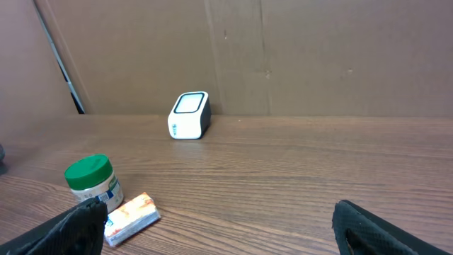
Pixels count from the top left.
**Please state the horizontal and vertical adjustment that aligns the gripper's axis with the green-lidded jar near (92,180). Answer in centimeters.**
20.0 to the left, 14.4 down

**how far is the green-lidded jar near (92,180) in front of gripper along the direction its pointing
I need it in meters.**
0.205

